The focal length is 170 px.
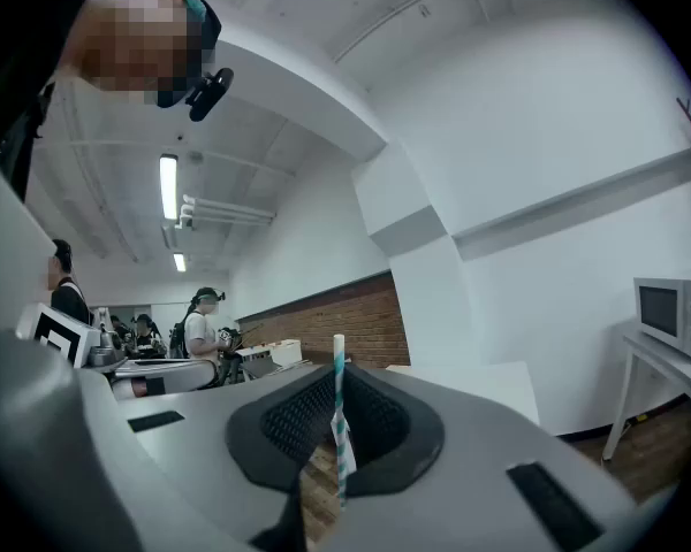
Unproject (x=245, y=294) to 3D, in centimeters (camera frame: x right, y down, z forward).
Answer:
(-220.6, 42.6, 351.0)

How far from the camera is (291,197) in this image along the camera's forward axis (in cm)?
210.8

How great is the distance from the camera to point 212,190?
81.51 inches

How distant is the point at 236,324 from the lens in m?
4.680

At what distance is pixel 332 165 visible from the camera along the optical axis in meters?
1.580

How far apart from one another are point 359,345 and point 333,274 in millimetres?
701

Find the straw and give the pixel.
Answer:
(339, 411)

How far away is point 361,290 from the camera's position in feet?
4.999

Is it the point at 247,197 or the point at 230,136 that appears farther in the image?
the point at 247,197

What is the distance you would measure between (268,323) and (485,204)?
3.376 m

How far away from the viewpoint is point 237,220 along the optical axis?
89.79 inches

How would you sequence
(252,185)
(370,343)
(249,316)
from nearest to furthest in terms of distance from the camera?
(370,343) → (252,185) → (249,316)

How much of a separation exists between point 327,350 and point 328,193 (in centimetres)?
166.1

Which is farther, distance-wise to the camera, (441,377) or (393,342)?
(393,342)

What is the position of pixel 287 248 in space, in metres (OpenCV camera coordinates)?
(-0.753, -0.352, 2.161)

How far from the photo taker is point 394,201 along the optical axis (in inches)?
35.92

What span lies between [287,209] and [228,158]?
3.188ft

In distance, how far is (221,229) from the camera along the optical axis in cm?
289.1
